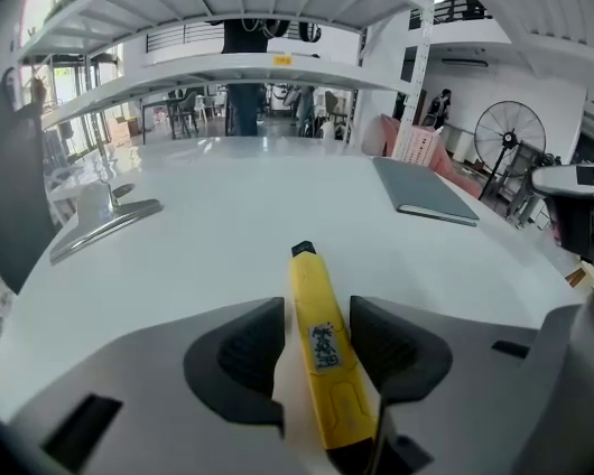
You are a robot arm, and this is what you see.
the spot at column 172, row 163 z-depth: 681 mm.
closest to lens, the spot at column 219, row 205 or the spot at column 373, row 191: The spot at column 219, row 205.
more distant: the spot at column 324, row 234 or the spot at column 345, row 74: The spot at column 345, row 74.
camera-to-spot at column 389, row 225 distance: 187 mm.
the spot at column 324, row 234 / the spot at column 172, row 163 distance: 874 mm.
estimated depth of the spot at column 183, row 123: 2571 mm.
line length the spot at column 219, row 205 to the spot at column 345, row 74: 647 mm.
